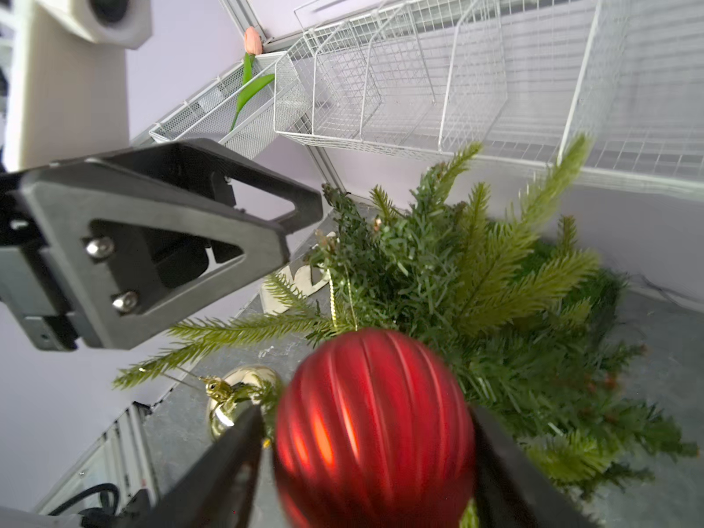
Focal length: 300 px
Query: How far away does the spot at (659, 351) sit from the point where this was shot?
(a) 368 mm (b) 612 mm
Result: a
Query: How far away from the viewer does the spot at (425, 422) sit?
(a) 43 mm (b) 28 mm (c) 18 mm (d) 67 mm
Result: d
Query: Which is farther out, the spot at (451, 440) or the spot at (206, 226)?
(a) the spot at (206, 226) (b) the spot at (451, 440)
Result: a
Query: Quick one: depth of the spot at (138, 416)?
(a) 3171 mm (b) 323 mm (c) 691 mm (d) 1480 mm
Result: c
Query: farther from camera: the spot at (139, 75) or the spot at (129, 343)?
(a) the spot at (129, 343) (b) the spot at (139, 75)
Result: b
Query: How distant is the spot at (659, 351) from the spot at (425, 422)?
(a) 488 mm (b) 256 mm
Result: a
